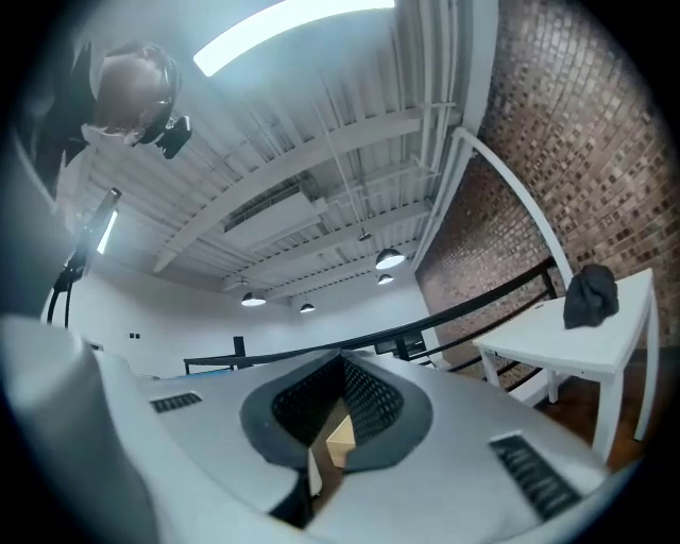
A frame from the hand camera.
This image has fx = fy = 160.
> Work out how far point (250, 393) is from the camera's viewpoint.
52 millimetres
